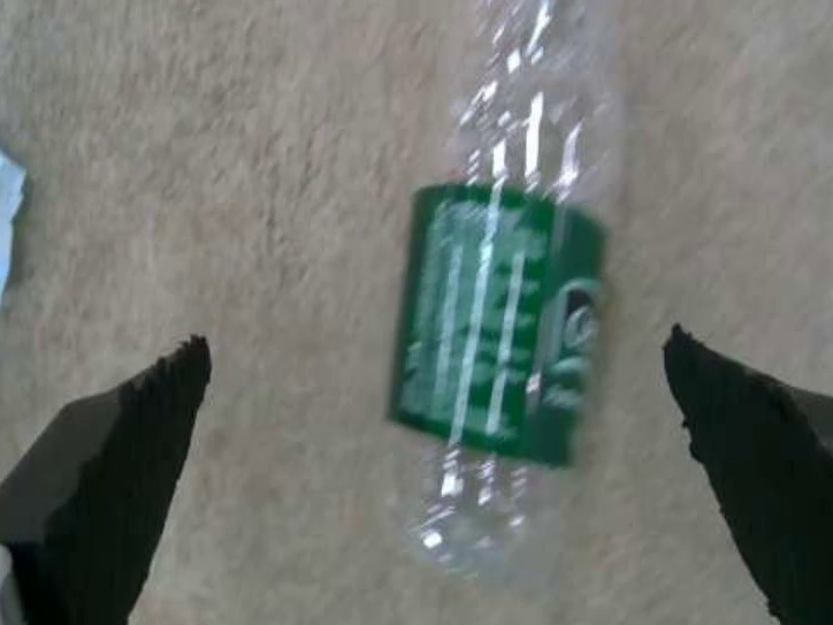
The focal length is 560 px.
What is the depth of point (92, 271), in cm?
26.3
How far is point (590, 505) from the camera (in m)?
0.195
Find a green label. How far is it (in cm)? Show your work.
Pixel: (503, 280)
Edge pixels: (402, 311), (596, 335)
Span in the image = √((596 - 402)² + (335 - 311)²) = 195 px
Real span ≈ 5.6 cm
Depth = focal length × real span / span in the image = 560 × 5.6 / 195 = 16.1 cm
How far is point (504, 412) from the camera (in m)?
0.150
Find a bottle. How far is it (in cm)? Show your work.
Pixel: (506, 239)
Edge pixels: (410, 242), (601, 270)
Span in the image = √((601 - 410)² + (270 - 242)²) = 193 px
Real span ≈ 5.5 cm
Depth = focal length × real span / span in the image = 560 × 5.5 / 193 = 16.0 cm
